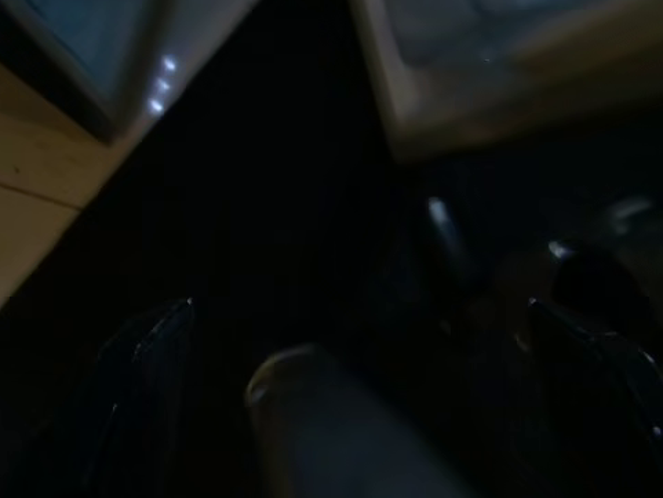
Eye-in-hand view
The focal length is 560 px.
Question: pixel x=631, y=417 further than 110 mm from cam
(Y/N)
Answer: N

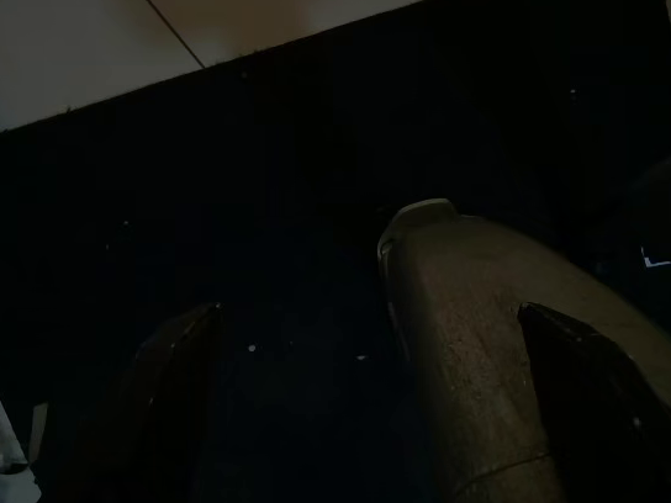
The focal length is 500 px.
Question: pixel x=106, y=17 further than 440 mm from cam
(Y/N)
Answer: Y

